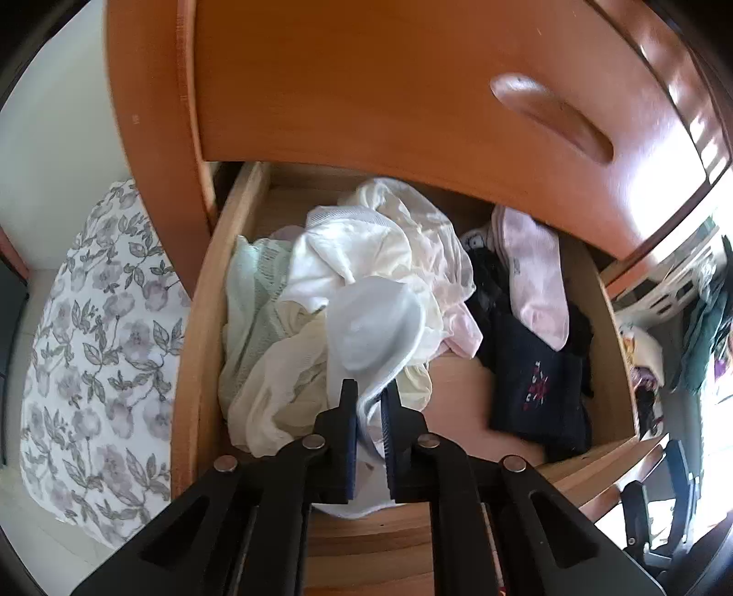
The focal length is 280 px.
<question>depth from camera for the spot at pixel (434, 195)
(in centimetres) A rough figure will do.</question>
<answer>27 centimetres.</answer>
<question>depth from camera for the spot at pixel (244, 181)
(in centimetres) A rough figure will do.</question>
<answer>17 centimetres.</answer>
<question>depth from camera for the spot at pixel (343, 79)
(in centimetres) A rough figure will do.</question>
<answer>9 centimetres.</answer>
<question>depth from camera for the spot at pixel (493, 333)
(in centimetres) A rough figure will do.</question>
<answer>22 centimetres.</answer>
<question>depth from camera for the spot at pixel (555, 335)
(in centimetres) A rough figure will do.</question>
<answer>23 centimetres.</answer>
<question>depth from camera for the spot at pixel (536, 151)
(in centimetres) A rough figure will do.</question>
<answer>12 centimetres.</answer>
